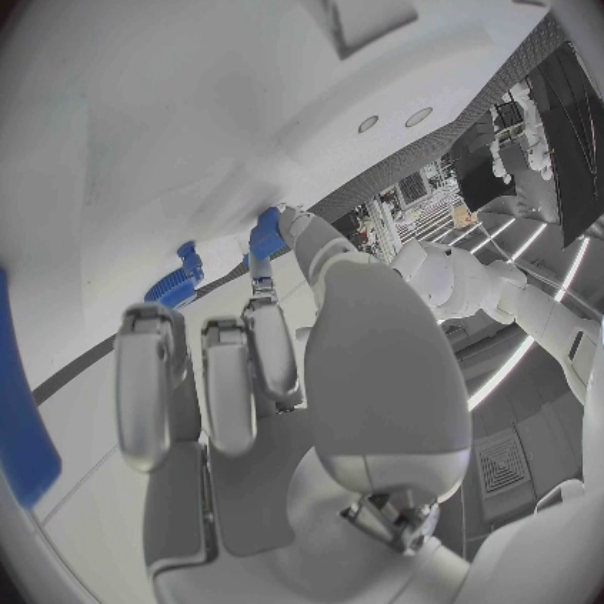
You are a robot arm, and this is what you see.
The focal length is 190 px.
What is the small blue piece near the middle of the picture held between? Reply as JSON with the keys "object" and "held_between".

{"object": "small blue piece", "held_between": "the robot hand's thumb and a finger"}

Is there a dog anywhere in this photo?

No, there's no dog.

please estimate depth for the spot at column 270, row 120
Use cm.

Around 6.4cm

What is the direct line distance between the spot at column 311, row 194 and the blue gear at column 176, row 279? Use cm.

Around 14.2cm

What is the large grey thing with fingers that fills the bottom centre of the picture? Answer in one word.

Hand

